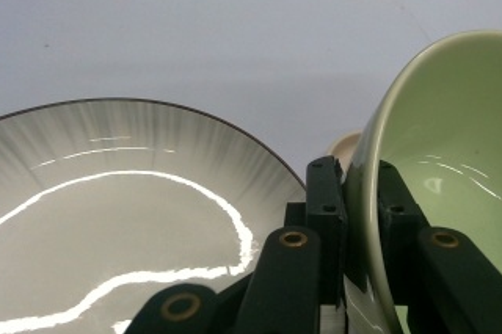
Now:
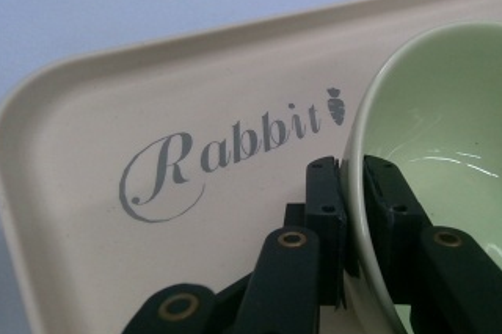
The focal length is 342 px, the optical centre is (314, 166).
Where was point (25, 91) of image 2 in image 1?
[333, 146]
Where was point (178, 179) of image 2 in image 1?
hidden
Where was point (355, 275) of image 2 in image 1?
on the gripper
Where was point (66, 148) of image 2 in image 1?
hidden
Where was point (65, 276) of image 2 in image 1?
hidden
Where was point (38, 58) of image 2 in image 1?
[321, 123]
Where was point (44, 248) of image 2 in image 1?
hidden
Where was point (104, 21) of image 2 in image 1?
[351, 104]
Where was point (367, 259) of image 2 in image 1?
on the gripper
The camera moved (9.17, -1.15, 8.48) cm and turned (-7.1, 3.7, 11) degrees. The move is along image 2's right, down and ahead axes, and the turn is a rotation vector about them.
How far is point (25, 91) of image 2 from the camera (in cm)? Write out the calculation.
Same point in image 1: (333, 146)
Lens distortion: small
Without the rotation = (333, 146) rotated by (7.1, -3.7, -11) degrees = (303, 102)
Disparity in x = 303 - 25 = 278 px
Pixels from centre = 303 - 314 = -11 px
Depth = (focal length * move right - pixels from centre * move ahead) / disparity = (342 * 9.17 - (-11) * 8.48) / 278 = (3136.14 - (-93.28)) / 278 = 3229.42 / 278 = 11.6 cm
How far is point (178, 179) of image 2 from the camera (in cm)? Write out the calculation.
Same point in image 1: hidden, so can't triangulate
Estimated depth: about 12.7 cm
